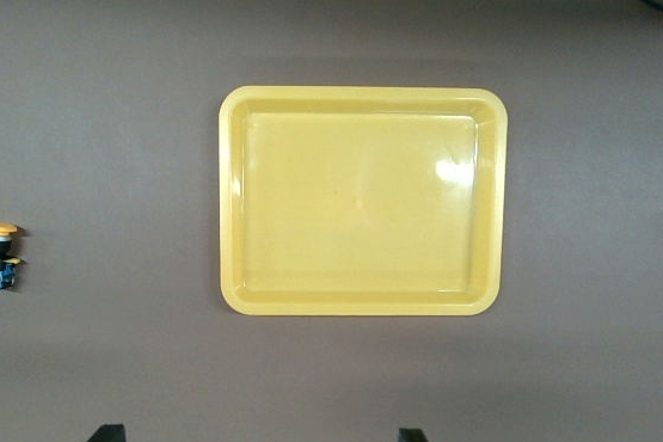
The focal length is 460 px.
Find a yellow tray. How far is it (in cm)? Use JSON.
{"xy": [361, 195], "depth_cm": 56.9}
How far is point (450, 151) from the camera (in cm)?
56.5
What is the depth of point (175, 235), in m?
0.571
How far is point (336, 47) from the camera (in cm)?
54.9
